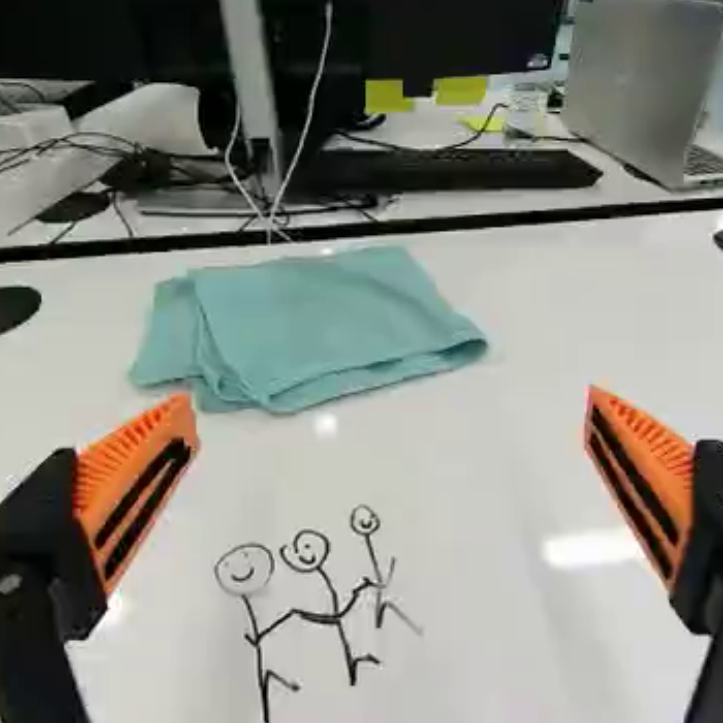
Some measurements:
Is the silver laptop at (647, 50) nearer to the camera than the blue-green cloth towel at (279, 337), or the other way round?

blue-green cloth towel

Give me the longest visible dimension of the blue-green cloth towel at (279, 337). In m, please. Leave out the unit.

0.276

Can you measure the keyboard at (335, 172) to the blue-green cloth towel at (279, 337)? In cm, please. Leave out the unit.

32.0

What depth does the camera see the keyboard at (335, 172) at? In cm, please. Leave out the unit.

66.4

